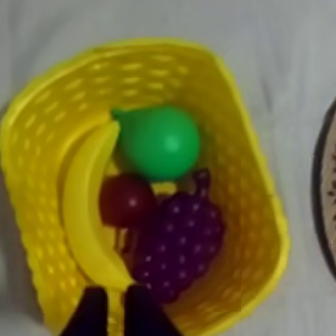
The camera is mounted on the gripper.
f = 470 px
From the yellow woven basket at pixel column 230, row 105 to the green pear at pixel column 160, row 141 it is 7 cm.
The camera is separated from the curved yellow toy banana at pixel column 91, row 208 by 41 cm.
Between the yellow woven basket at pixel column 230, row 105 and the spot at column 329, row 115, the one more in the foreground is the yellow woven basket at pixel column 230, row 105.
The spot at column 44, row 54 sits 46 cm from the camera.
Looking through the camera, the green pear at pixel column 160, row 141 is about 40 cm away.
